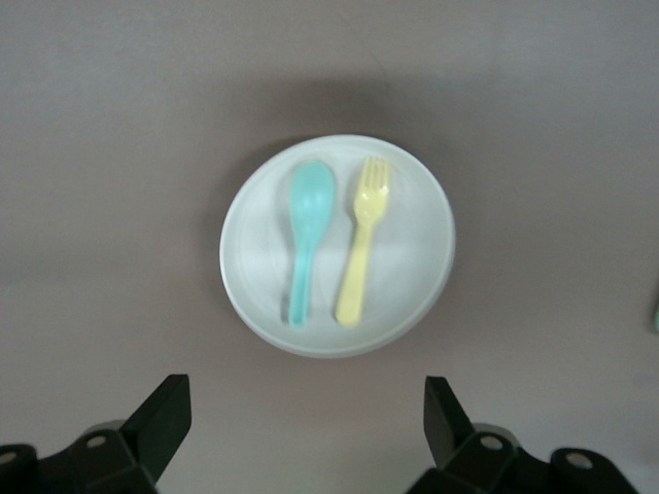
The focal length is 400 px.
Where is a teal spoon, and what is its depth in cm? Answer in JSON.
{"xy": [312, 185], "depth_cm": 31.9}
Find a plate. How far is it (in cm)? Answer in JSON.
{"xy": [413, 247], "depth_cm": 36.3}
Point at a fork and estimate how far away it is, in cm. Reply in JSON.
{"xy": [372, 198], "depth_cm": 33.3}
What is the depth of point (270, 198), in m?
0.326
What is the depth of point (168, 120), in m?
0.296
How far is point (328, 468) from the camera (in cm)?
46.2
